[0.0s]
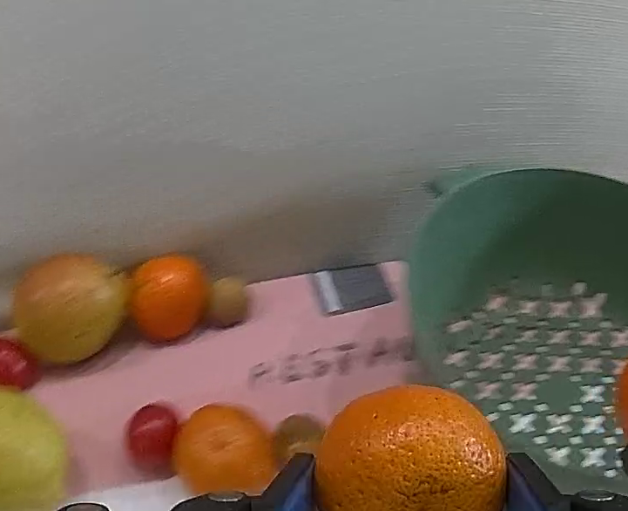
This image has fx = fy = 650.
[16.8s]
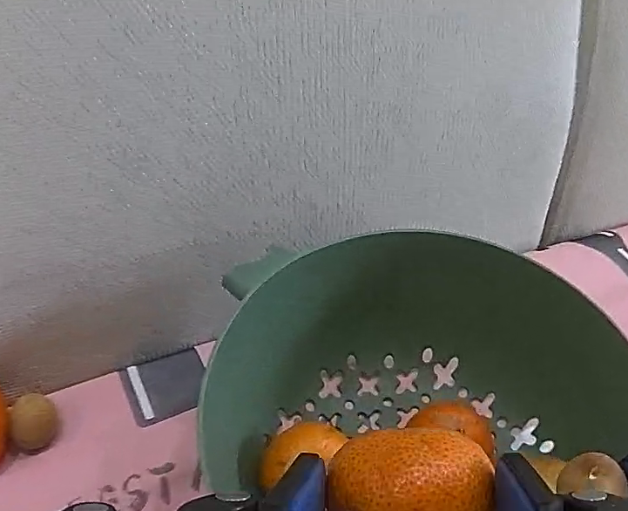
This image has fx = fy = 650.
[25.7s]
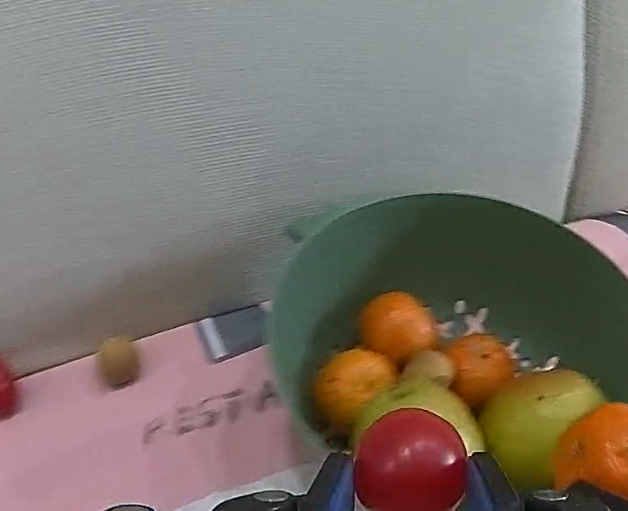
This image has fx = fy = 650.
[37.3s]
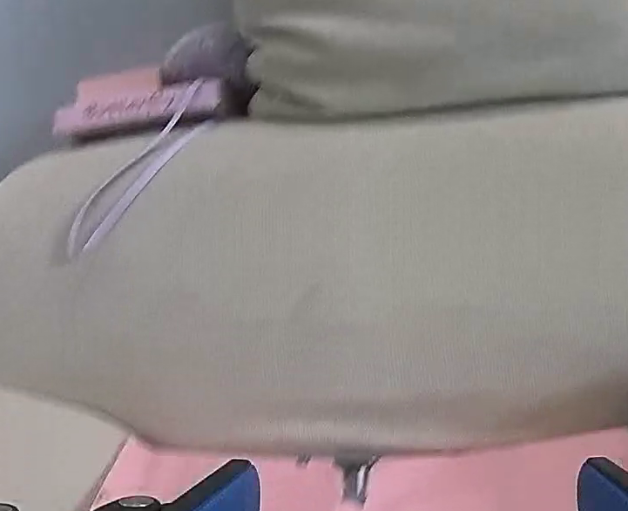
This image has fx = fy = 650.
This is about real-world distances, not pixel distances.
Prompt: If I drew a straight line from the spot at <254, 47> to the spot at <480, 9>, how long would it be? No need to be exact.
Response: 21 centimetres

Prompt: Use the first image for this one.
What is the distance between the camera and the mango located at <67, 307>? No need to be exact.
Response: 31 centimetres

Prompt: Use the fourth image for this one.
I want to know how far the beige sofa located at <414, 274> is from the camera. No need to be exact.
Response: 50 centimetres

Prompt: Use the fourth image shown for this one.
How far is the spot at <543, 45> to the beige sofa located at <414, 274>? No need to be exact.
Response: 23 centimetres

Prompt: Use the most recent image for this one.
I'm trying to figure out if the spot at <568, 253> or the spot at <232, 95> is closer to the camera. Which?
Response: The spot at <568, 253>

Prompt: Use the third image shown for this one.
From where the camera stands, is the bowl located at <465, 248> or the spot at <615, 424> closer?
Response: The spot at <615, 424>

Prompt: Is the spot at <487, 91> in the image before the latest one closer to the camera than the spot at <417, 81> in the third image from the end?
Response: No

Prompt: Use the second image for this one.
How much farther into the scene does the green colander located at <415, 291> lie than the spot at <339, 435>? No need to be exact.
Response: 4 centimetres

